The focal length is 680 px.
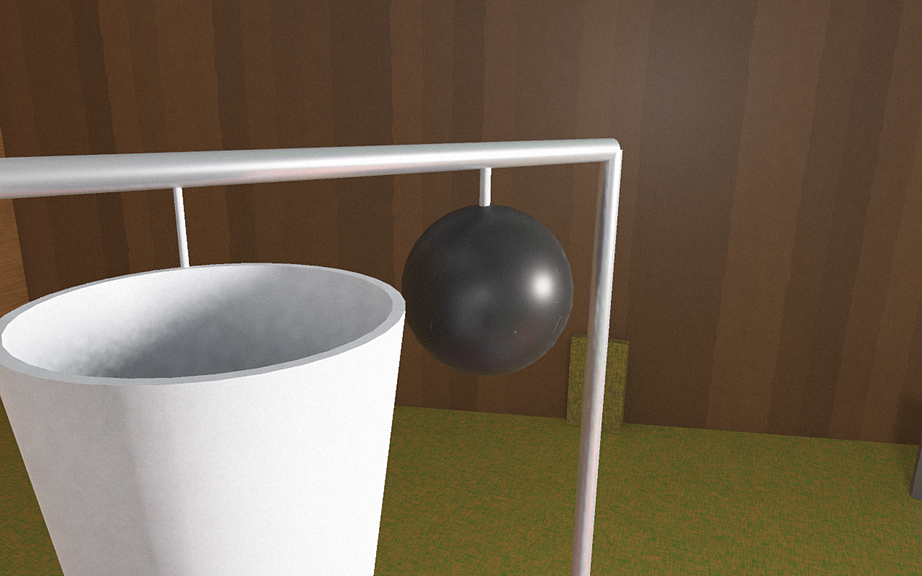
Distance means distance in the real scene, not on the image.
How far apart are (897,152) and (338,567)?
2881mm

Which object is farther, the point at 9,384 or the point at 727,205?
the point at 727,205

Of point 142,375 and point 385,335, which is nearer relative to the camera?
point 385,335

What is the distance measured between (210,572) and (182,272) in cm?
8.8

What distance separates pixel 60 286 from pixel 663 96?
2757mm

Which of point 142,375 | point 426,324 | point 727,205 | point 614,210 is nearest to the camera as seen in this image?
point 142,375

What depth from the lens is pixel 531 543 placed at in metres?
2.097

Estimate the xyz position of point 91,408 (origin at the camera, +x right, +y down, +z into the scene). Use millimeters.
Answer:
(-63, 21, 115)

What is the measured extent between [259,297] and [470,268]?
0.072 m

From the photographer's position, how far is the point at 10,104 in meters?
2.903

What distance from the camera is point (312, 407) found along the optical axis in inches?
5.02

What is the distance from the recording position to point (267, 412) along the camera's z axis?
0.122m

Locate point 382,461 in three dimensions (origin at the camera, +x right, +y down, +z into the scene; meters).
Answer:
(-0.018, 0.040, 0.157)

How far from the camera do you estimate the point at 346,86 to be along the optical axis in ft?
8.798

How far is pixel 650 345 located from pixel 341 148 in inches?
106.95

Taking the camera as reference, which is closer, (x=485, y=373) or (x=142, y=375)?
(x=142, y=375)

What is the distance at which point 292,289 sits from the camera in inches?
7.65

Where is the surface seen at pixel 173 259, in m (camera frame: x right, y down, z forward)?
(-1.274, -0.126, 2.989)

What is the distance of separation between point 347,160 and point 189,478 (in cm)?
11.7

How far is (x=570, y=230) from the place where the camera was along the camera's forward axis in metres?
2.707

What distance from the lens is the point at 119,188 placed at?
174 mm

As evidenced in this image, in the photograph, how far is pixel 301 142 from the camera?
2.767 m

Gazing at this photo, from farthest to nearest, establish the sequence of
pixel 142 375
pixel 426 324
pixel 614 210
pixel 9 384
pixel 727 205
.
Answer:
1. pixel 727 205
2. pixel 614 210
3. pixel 426 324
4. pixel 142 375
5. pixel 9 384
